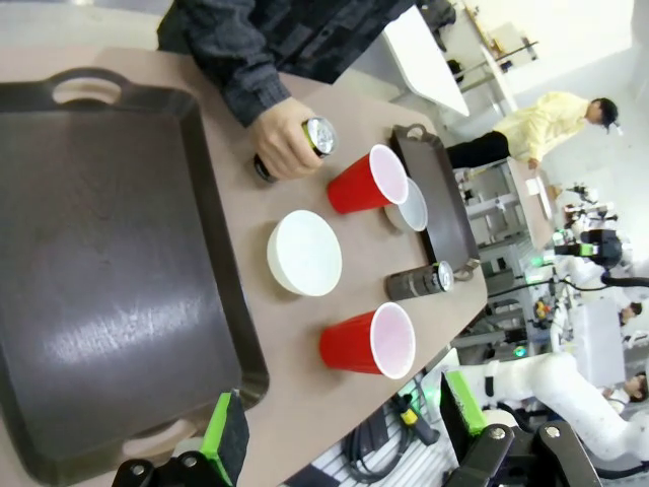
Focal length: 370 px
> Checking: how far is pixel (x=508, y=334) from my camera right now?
Estimated at 2470 millimeters.
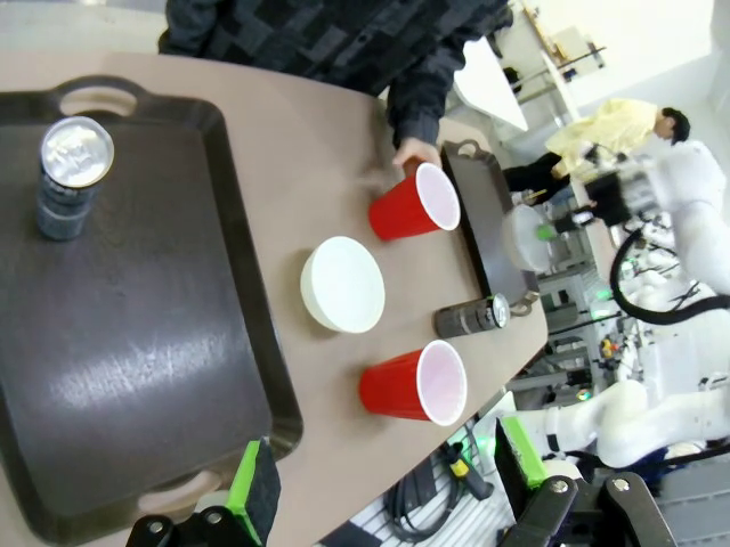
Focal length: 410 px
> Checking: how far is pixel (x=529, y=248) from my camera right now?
Estimated at 643 millimeters.
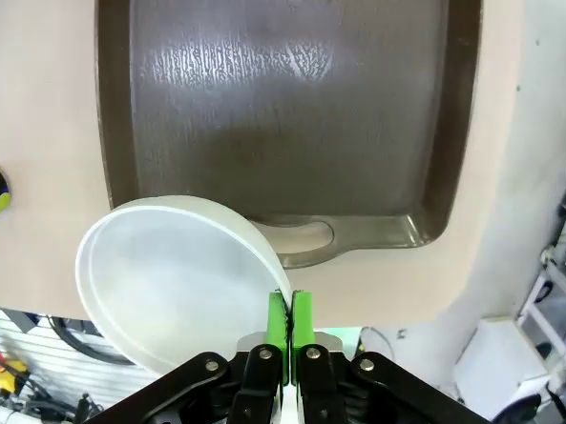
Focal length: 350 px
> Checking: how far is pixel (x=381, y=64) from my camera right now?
Estimated at 251 millimeters.
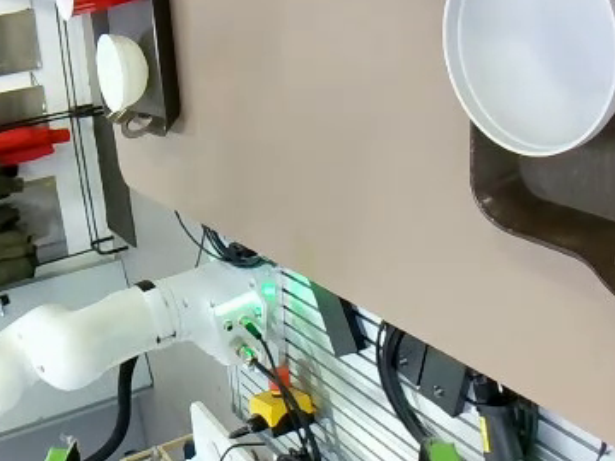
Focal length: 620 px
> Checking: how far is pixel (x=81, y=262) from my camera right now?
Estimated at 4053 millimeters.
